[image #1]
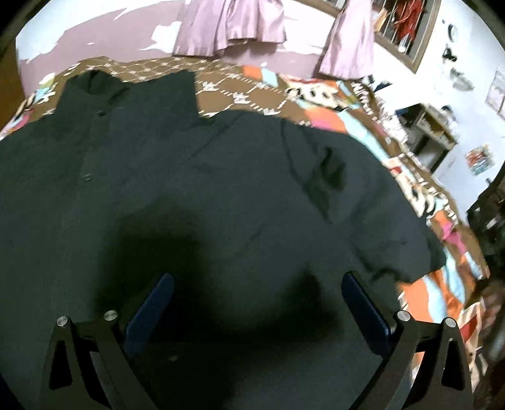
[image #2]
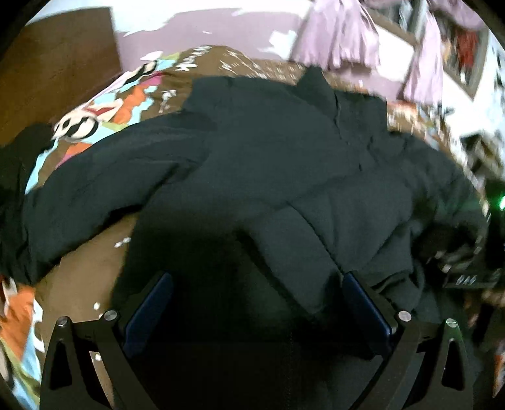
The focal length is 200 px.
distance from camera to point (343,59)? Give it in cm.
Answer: 74.2 cm
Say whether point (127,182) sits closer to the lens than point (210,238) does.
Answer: no
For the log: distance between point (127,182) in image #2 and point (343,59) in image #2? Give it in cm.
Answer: 110.6 cm
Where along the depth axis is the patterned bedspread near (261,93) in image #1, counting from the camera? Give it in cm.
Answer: 36.2 cm
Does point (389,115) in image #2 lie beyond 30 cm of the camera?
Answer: yes
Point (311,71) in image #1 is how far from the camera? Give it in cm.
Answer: 91.7 cm
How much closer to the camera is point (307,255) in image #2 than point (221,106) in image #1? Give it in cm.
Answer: 21.2 cm
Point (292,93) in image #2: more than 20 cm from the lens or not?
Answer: yes
